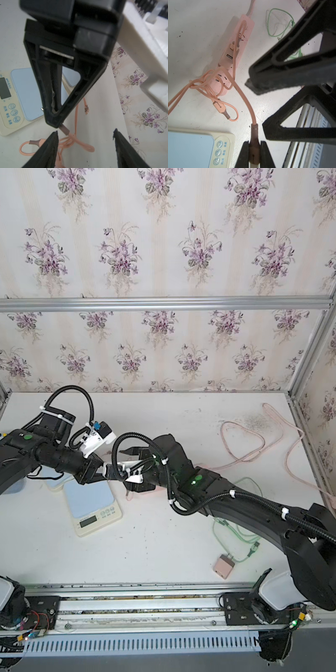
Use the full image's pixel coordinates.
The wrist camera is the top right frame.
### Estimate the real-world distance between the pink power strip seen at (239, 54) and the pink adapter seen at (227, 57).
1.4 inches

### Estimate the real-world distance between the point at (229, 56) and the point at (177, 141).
7.4 inches

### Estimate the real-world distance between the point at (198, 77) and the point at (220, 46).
3.8 inches

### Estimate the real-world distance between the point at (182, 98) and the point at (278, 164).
11.6 inches

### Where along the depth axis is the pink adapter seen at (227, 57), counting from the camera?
10.3 inches

